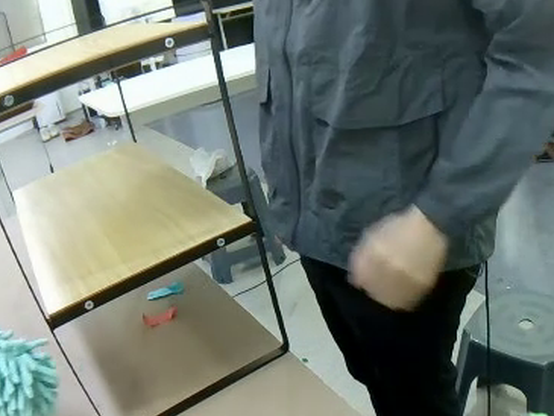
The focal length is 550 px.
[INFO] viewer distance to the grey-jacketed person at <409, 66>: 592 millimeters
[INFO] est. distance the grey-jacketed person at <409, 66> to the spot at <187, 82>: 1507 millimeters
[INFO] measured depth of the spot at <94, 17>: 5946 millimeters
[INFO] Euclidean the spot at <406, 271>–the spot at <234, 228>: 193 millimeters
[INFO] camera range to the spot at <187, 82>: 1987 millimeters
